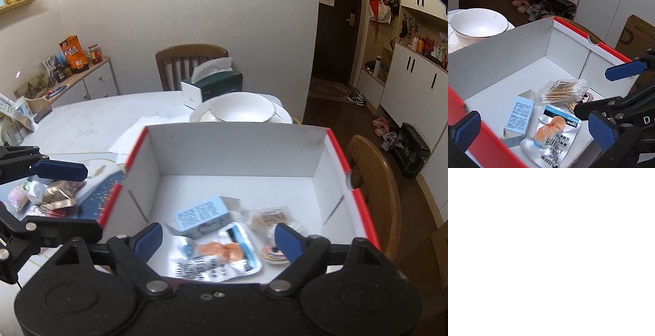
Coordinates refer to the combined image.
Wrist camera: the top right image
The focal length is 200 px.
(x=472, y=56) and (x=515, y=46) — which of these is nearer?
(x=472, y=56)

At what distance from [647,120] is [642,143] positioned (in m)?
0.06

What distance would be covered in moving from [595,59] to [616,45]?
1436mm

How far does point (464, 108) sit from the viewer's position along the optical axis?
20.9cm

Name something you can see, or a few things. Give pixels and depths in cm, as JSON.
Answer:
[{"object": "cotton swab pack", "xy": [565, 92], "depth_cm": 35.5}, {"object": "red-edged white box", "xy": [510, 52], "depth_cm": 37.0}]

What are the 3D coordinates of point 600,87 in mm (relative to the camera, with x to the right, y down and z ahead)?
(103, 9, 424)

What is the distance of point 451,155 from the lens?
0.07 m

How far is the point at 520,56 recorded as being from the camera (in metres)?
0.40

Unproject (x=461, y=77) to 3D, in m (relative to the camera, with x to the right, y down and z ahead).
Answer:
(-0.141, -0.008, 0.302)

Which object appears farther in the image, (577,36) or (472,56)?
(577,36)

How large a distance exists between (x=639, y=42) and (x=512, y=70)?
58.34 inches

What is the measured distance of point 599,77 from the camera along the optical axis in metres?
0.41

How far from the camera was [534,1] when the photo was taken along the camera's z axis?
7.946ft

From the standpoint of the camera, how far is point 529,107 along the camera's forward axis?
0.33 meters

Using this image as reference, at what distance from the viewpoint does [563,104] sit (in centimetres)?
36.6

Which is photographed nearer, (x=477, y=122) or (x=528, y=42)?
(x=477, y=122)

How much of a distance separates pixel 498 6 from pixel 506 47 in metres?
2.24

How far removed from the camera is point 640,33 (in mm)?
1564
